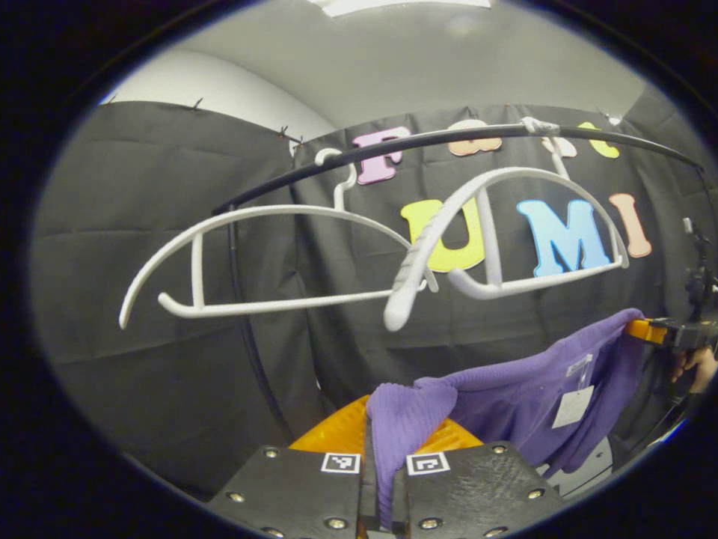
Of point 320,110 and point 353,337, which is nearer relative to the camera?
point 353,337

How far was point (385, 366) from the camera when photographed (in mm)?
752

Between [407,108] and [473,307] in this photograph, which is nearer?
[473,307]

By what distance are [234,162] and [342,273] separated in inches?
28.86

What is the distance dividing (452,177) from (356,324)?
0.744 meters

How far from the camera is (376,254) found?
882 mm

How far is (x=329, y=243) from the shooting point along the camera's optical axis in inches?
37.17

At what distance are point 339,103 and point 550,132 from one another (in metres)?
2.605

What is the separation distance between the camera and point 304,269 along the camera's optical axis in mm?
979

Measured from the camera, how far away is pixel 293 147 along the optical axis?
1178 millimetres

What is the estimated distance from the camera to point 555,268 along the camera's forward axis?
1.883 ft

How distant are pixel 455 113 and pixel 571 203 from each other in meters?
0.729

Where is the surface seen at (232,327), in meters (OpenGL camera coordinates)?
(-0.439, -0.223, -0.723)

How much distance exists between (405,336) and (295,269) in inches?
21.75

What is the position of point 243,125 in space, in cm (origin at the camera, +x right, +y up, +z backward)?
(-61.0, 83.0, -90.4)

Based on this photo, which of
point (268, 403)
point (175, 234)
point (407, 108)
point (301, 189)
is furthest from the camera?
point (407, 108)

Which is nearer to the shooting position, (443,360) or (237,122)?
(443,360)

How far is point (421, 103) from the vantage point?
1925 millimetres

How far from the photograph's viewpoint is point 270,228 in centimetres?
94.1

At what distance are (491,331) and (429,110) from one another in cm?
116.8

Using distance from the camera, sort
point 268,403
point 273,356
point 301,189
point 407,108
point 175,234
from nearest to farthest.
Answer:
point 268,403 < point 175,234 < point 273,356 < point 301,189 < point 407,108

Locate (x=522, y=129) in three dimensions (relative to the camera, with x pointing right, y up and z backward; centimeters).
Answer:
(16.8, 17.1, -16.5)

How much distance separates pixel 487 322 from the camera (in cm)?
64.6
